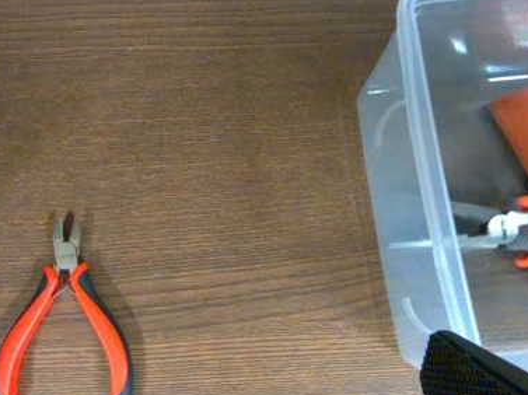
the small pliers at 67,265 lateral position vs fingertips (inches; positive means left): +3.2
